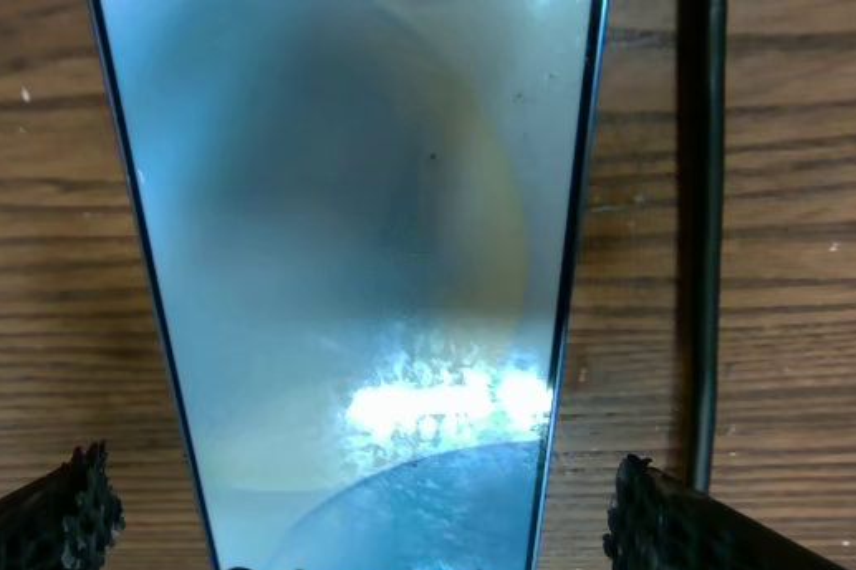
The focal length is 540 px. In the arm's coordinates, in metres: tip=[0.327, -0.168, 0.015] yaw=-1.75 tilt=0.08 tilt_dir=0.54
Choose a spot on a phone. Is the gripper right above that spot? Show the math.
Phone: pixel (355, 133)
Spot straight below the gripper: (364, 440)
Error right in the image ≈ -0.002 m
Error up in the image ≈ 0.060 m
Image right, in the arm's axes = (cos(yaw), sin(yaw)) = (cos(-1.75), sin(-1.75)) = (-0.178, -0.984)
Image up, in the arm's axes = (-sin(yaw), cos(yaw)) = (0.984, -0.178)
Move = error right · image right + error up · image up = -0.002 · (-0.178, -0.984) + 0.060 · (0.984, -0.178) = (0.059, -0.009) m
Target = tip + move = (0.327, -0.168) + (0.059, -0.009) = (0.386, -0.177) m
Length of the move = √(0.059² + (-0.009)²) = 0.060 m
Lined up (within 0.02 m)? 0.060 ≥ 0.02, so no
